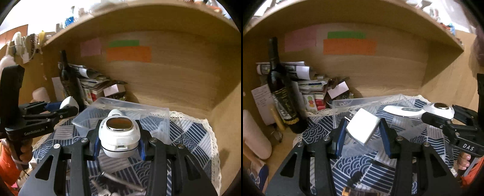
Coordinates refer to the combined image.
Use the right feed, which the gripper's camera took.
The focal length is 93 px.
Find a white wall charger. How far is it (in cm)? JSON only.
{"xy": [362, 128], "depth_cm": 9.9}
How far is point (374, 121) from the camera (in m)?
0.104
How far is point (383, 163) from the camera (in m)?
0.183
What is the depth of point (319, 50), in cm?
28.6
